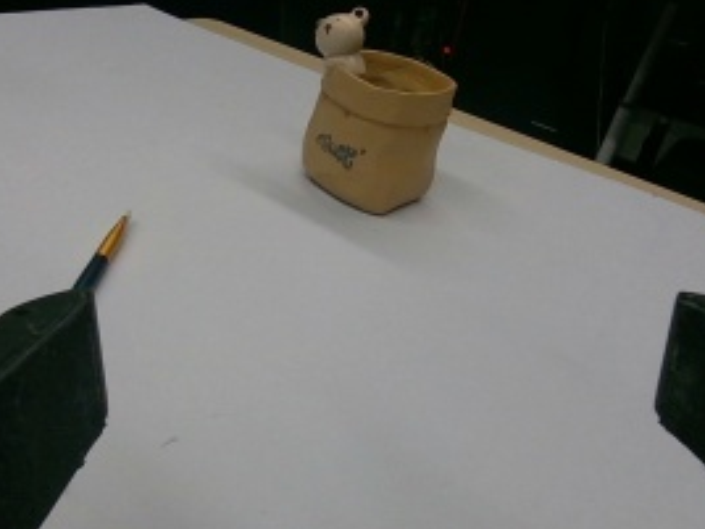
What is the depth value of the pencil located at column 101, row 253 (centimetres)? approx. 26.4 centimetres
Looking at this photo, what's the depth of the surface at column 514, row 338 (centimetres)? approx. 27.6 centimetres
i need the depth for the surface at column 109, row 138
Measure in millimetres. approx. 383 millimetres
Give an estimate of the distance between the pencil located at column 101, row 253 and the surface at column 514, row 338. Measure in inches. approx. 7.9 inches
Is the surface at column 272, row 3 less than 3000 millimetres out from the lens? yes
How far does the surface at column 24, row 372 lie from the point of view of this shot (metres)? approx. 0.065 metres
